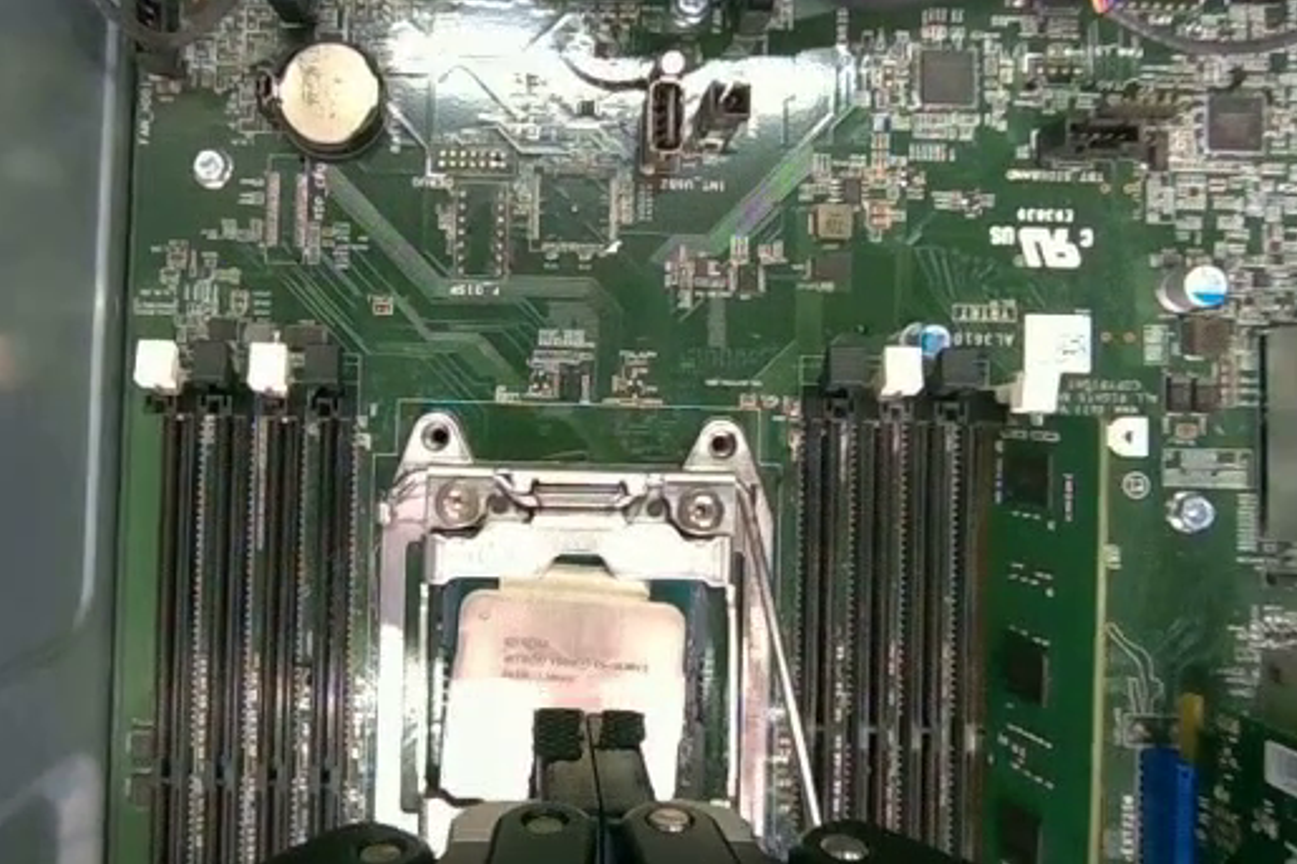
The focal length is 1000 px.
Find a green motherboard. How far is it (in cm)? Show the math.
Position in the image: (917, 290)
Endpoints: (126, 434), (1274, 465)
Size in pixels = √((1274 − 126)² + (465 − 434)²) = 1148 px
Actual size ≈ 22.7 cm
Depth = focal length × actual size / size in pixels = 1000 × 22.7 / 1148 = 19.8 cm
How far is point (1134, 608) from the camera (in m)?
0.194
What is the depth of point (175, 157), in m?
0.199
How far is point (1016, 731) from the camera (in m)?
0.177
